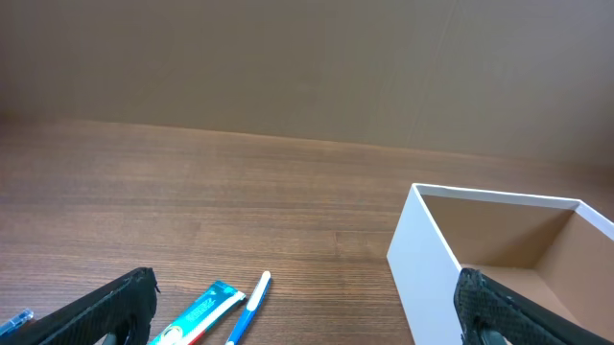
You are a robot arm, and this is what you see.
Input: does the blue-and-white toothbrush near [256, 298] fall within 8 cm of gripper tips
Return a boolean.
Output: false
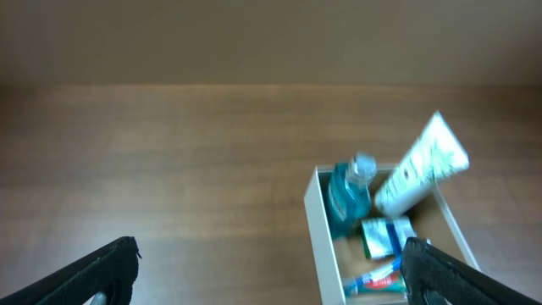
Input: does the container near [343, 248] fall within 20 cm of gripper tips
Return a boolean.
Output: false
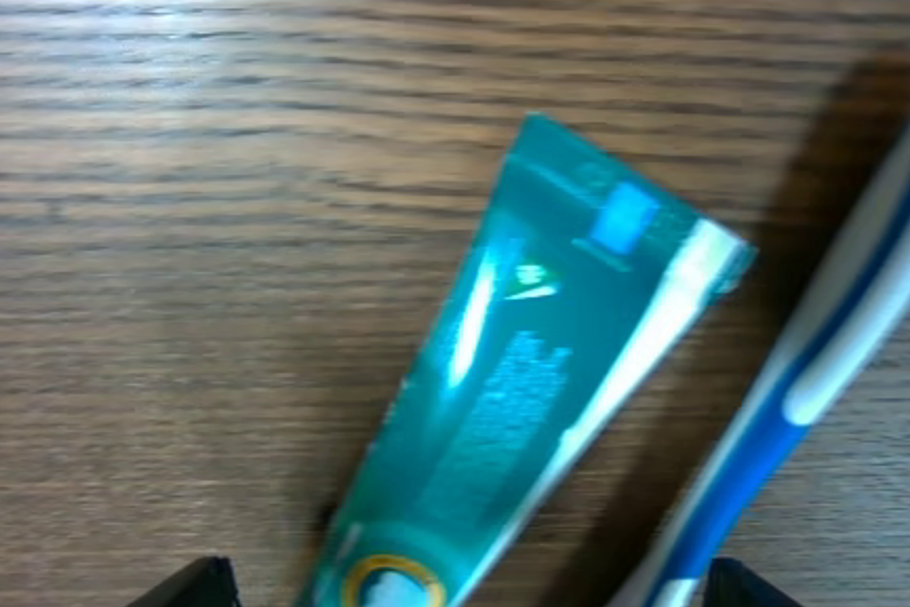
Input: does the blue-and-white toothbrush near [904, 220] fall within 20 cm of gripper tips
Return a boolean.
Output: true
